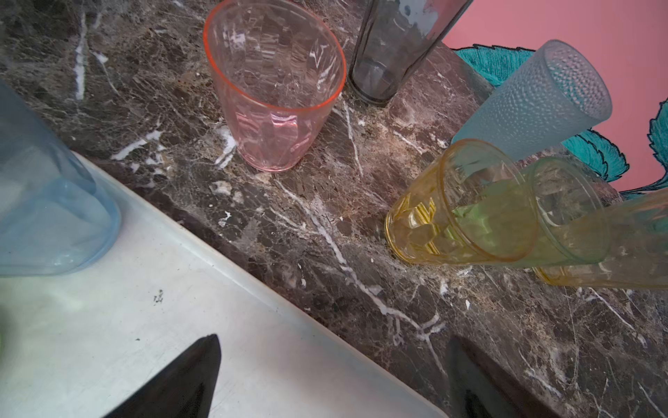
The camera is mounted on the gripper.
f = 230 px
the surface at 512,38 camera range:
333 mm
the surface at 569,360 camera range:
256 mm
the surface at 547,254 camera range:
177 mm
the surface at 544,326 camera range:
259 mm
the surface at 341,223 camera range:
220 mm
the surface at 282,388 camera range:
166 mm
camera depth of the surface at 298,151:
184 mm
